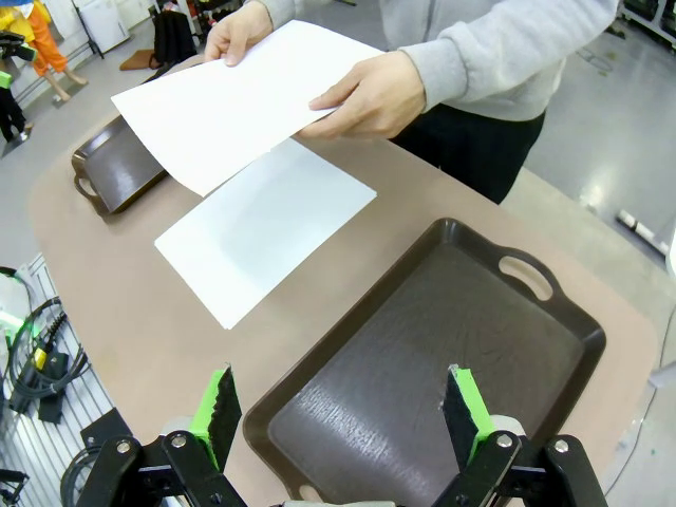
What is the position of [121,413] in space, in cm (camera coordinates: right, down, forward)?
(-29.8, 20.2, 43.4)

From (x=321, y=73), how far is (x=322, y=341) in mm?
317

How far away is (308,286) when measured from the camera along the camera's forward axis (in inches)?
19.90

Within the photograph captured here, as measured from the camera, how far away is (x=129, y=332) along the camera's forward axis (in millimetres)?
494

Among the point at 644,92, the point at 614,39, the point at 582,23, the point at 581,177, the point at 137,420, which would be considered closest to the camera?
the point at 582,23

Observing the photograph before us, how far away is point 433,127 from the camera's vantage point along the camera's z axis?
2.406 ft

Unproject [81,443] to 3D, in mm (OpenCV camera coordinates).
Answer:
(-486, 333, 542)

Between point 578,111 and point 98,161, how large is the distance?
249.8 centimetres

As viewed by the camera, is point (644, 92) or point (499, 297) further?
point (644, 92)

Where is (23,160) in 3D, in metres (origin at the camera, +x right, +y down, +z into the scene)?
(-2.574, -0.858, 2.235)

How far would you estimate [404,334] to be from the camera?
0.457 metres

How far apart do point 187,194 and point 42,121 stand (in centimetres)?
324.4

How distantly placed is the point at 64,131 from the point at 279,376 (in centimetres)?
302.7

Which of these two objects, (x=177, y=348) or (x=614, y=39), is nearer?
(x=177, y=348)

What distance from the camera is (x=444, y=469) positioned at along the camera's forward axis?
37.1 centimetres

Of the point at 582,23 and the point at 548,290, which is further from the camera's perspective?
the point at 548,290

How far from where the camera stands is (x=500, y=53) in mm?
345

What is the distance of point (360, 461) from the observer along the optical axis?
0.386 meters

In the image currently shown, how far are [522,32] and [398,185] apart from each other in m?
0.301

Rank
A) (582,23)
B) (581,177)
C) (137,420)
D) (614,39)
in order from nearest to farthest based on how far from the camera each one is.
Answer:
(582,23)
(137,420)
(581,177)
(614,39)

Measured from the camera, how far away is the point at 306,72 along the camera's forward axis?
416mm

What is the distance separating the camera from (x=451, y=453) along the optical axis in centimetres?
38.0

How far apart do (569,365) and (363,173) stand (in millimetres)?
415
